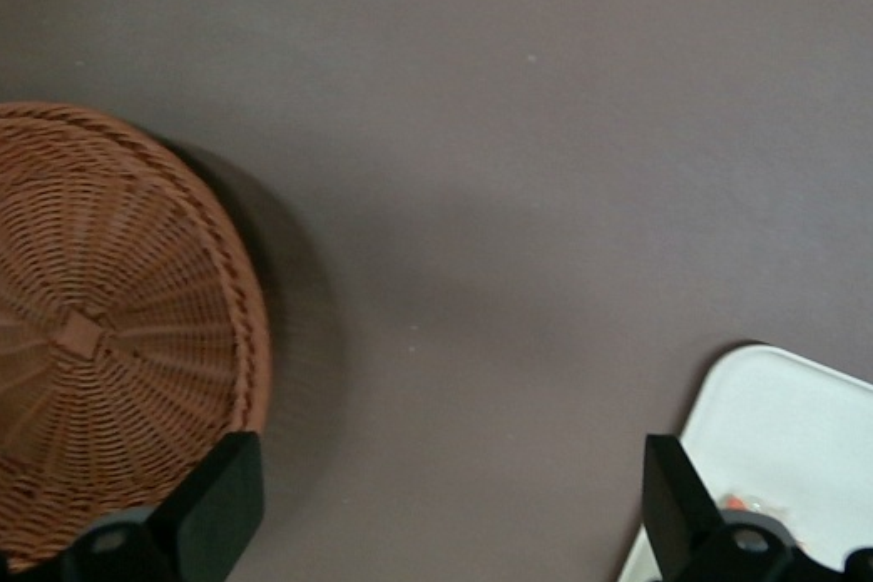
### Please estimate how far the basket near (84,328) lies ahead of the gripper tips along its pointing axis.
Options: 446mm | 250mm | 140mm
250mm

### Where does the basket near (84,328) sit laterally compared with the fingertips?
Options: 259mm to the right | 259mm to the left
259mm to the left

